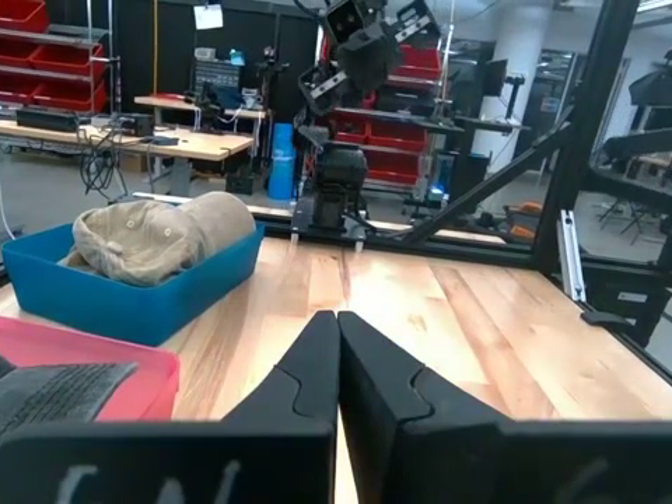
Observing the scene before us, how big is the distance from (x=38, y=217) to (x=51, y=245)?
3145mm

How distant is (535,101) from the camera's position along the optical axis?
4.574 metres

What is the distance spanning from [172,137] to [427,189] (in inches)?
126.36

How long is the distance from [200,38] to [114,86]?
111.1 centimetres

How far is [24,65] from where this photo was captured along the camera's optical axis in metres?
4.642

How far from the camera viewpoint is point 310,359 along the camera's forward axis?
0.254ft

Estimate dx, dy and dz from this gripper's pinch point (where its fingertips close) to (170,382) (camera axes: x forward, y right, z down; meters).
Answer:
(0.195, -0.116, 0.071)

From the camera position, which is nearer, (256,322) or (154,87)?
(256,322)

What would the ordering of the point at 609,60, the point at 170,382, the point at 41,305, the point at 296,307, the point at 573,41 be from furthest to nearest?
the point at 573,41 > the point at 609,60 > the point at 296,307 > the point at 41,305 > the point at 170,382

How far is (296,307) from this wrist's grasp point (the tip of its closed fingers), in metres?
0.435

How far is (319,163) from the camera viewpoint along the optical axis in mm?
728

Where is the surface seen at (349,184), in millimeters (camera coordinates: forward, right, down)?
(754, 20, -112)

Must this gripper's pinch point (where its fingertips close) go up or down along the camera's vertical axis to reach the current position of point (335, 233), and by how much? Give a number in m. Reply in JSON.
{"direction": "up", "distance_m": 0.052}

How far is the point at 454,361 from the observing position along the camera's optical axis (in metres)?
0.478

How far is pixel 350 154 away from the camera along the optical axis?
0.747 m

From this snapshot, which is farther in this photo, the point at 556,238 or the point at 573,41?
the point at 573,41

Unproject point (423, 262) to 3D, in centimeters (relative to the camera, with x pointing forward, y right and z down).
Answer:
(76.0, 14.2, 1.8)

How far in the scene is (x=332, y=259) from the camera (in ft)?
2.333

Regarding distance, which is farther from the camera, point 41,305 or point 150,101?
point 150,101

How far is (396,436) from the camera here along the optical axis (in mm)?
62

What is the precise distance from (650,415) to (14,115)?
107.87 inches

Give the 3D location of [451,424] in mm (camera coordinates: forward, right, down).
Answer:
(58, 14, 22)

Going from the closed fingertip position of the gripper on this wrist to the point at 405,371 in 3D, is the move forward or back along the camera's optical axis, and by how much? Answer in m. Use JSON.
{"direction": "back", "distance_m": 0.036}

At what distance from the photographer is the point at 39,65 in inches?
183.49

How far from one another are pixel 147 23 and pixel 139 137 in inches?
141.31

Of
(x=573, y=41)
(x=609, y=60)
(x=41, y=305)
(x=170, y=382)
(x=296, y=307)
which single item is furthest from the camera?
(x=573, y=41)

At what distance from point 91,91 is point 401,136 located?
11.128 ft
